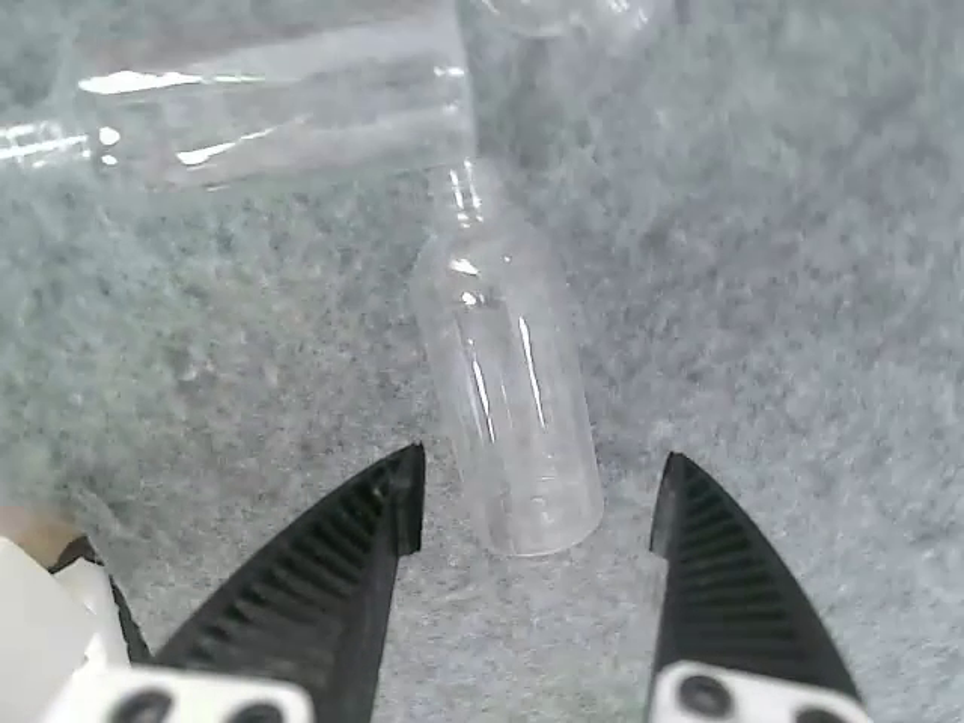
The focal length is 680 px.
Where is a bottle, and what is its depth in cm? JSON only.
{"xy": [490, 300], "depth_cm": 21.7}
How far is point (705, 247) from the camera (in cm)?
21.9
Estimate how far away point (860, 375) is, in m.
0.242
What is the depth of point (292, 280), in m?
0.208
